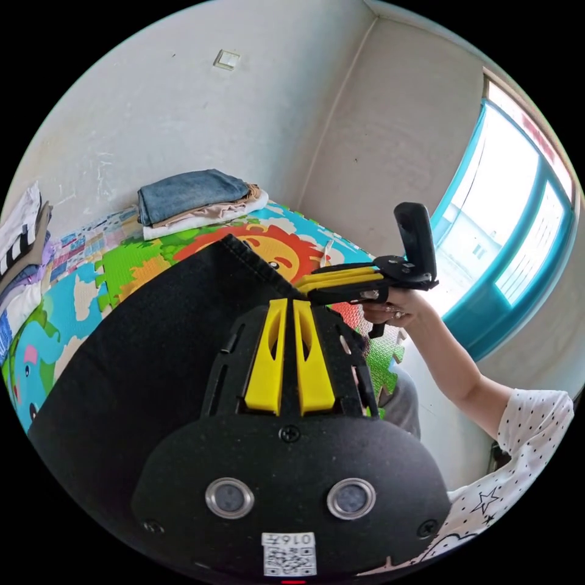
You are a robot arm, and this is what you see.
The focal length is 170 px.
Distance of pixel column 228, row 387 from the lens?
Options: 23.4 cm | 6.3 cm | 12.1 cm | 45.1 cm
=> 6.3 cm
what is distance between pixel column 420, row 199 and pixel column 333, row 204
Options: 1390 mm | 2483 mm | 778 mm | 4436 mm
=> 778 mm
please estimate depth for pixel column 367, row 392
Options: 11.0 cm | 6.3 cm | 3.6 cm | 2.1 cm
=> 6.3 cm
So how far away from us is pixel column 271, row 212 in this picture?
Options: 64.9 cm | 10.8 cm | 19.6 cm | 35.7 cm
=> 64.9 cm
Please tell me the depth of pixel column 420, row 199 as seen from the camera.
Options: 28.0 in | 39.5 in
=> 39.5 in
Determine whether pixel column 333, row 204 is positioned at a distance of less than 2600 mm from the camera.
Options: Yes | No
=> Yes
